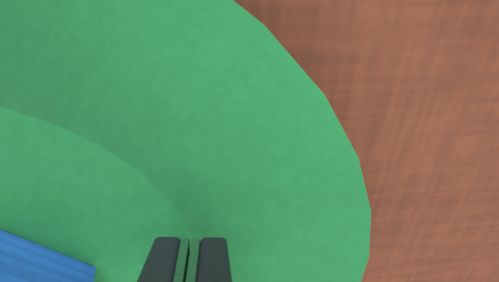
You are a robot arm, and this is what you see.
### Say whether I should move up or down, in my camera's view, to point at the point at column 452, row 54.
up

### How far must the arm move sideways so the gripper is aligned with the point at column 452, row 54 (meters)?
0.068 m to the right

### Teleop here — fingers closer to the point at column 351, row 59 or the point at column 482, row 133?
the point at column 351, row 59

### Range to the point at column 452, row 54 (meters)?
0.110 m

